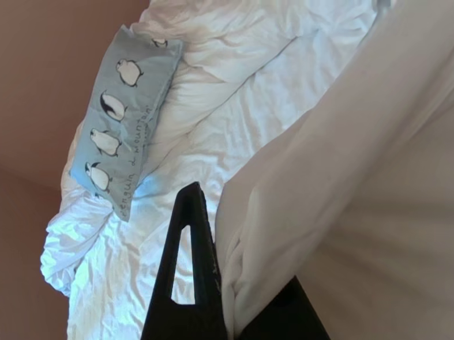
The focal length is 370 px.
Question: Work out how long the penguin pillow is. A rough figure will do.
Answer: About 53 cm.

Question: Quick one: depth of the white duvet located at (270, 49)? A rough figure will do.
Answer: About 94 cm.

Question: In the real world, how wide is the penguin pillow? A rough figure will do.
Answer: About 23 cm.

